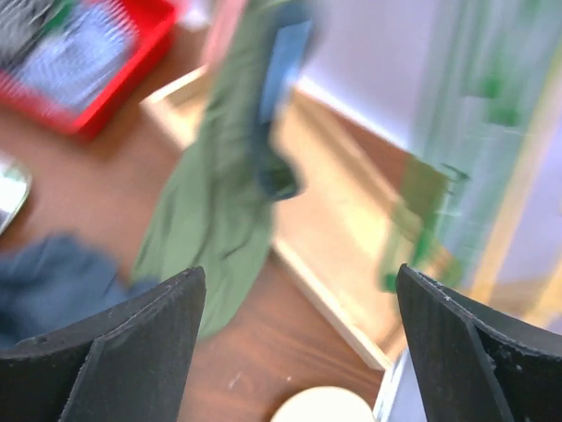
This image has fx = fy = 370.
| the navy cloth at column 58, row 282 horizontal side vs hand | Left. |
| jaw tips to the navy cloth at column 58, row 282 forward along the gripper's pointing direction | 15.9 cm. |
